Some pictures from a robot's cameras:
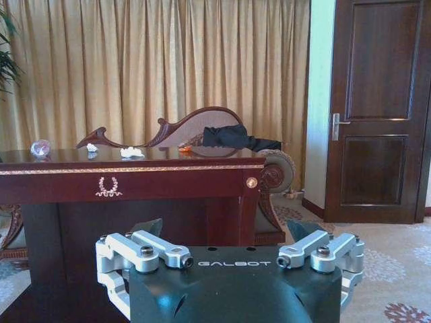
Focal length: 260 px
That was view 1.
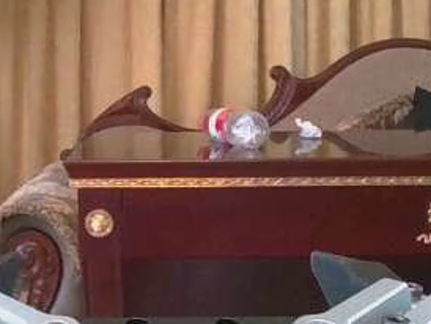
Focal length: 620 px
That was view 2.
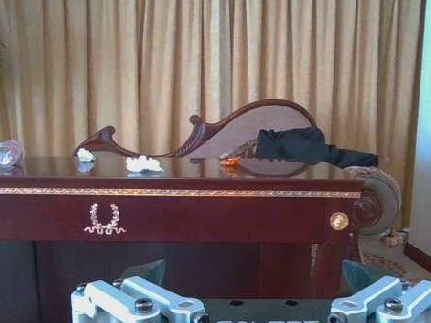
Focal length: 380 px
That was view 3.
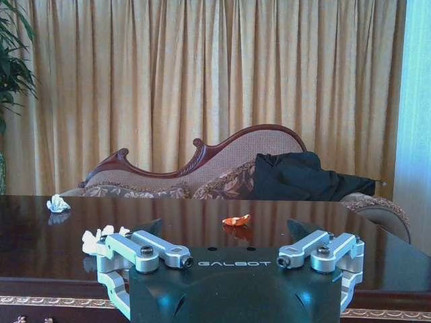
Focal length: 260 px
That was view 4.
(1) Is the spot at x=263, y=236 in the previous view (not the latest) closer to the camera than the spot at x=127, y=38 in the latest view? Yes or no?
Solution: yes
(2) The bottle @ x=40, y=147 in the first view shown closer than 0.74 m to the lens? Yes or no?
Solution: no
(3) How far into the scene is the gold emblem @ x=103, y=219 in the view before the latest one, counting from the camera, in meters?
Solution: about 0.86 m
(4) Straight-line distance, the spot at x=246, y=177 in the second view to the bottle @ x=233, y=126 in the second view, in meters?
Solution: about 0.14 m
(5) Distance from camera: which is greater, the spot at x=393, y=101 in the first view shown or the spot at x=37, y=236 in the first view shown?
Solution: the spot at x=393, y=101 in the first view shown
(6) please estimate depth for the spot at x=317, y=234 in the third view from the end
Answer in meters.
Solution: about 0.98 m
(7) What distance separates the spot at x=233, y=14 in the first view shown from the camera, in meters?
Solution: about 2.92 m
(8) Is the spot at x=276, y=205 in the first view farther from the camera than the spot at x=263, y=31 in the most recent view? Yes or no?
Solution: yes
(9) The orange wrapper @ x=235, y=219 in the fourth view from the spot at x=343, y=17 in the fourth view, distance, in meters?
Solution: about 2.53 m
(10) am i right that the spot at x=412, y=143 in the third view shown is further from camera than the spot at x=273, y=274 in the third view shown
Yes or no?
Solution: yes
